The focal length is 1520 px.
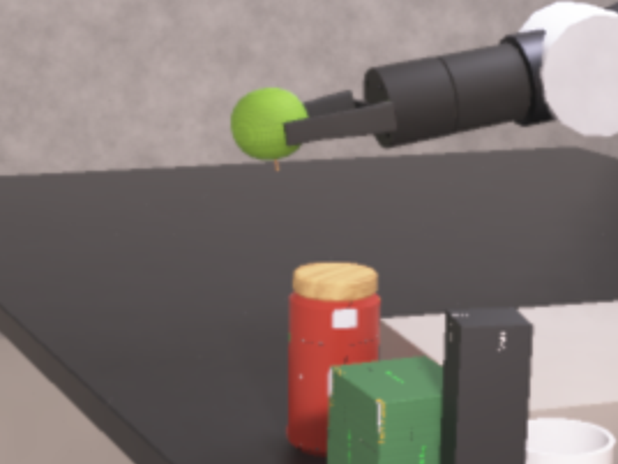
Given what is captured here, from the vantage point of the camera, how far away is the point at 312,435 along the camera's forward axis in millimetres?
1127

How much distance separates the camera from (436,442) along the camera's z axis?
2.946 ft

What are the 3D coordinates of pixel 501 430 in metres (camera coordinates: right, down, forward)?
(0.109, 0.113, 0.859)

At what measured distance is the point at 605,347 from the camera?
3.812ft

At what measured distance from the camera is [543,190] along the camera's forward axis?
86.38 inches

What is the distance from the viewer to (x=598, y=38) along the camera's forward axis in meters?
1.325

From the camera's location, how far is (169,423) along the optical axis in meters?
1.204

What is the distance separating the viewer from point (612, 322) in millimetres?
1234

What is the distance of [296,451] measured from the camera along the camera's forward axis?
3.758ft

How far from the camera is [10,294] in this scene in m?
1.576
